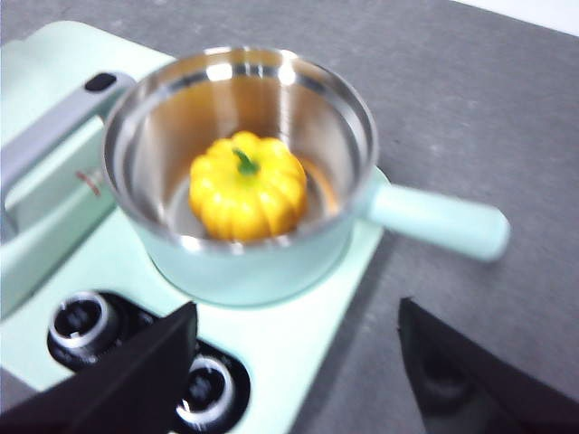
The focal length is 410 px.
[request] Depth-wise, which is further back, the small steamer @ [263, 245] or the spot at pixel [389, 369]?
[reply] spot at pixel [389, 369]
[request] Estimate depth: the pumpkin @ [246, 185]. (in centimetres) Just the number.
[reply] 25.9
[request] Give me the direct distance from the pumpkin @ [246, 185] to the small steamer @ [263, 245]. (in centimetres) Just the number.
[reply] 7.2
[request] From the camera, how far is the spot at pixel [27, 274] (centimetres)? Just the number.
[reply] 25.7
[request] Camera distance of the spot at pixel [562, 58] (centimetres)? Just the number.
[reply] 52.9
